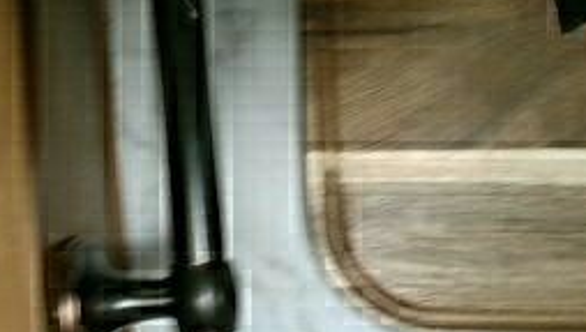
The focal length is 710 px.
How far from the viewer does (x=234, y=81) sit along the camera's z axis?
1.141 ft

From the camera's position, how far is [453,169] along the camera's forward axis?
13.16 inches

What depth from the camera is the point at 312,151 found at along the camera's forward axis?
13.15 inches

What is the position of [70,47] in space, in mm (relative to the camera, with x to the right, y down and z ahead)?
(-90, -48, 281)

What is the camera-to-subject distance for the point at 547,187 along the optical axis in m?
0.335

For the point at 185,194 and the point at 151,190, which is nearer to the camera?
the point at 185,194

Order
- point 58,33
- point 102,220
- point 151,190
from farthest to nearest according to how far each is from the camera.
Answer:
point 151,190 → point 102,220 → point 58,33

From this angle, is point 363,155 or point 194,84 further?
point 363,155

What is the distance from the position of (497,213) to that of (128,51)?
19.1cm

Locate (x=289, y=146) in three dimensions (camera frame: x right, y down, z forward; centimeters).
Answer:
(-0.2, -1.0, 34.8)

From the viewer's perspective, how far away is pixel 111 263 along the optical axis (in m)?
0.326

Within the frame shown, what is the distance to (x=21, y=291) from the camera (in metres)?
0.222

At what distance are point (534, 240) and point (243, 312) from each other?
0.139 metres

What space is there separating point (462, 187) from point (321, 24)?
0.327ft

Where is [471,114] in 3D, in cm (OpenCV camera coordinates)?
(8.2, -2.4, 33.4)

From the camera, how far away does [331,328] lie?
349mm

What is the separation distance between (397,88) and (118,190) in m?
0.142

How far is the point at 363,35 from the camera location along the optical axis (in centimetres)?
33.5

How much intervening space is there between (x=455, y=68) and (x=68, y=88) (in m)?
0.174

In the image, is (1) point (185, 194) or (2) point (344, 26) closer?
(1) point (185, 194)

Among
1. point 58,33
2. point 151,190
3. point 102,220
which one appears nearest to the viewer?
point 58,33

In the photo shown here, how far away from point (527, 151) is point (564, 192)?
0.081 ft

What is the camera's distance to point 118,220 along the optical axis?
34.1 cm
